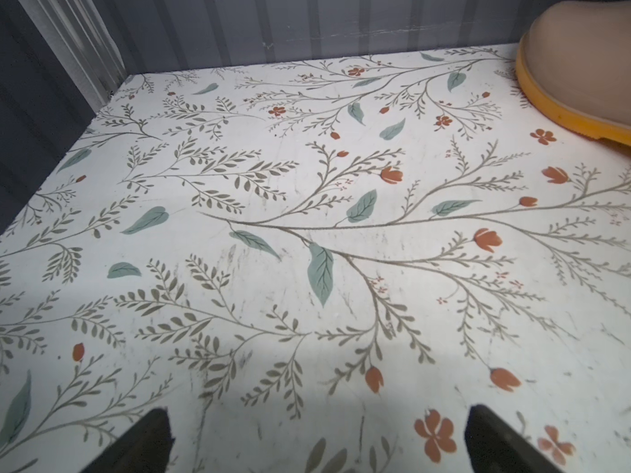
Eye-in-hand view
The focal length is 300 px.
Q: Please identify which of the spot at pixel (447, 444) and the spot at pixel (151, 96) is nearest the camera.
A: the spot at pixel (447, 444)
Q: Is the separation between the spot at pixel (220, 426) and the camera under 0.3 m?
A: yes
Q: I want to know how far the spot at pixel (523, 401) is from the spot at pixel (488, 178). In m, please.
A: 0.13 m
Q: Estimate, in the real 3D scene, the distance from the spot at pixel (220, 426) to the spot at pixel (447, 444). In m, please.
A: 0.10 m
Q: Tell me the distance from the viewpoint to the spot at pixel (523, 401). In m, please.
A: 0.12 m
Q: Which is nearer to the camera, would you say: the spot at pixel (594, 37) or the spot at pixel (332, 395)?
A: the spot at pixel (332, 395)
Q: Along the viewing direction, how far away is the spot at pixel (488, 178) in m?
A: 0.20 m
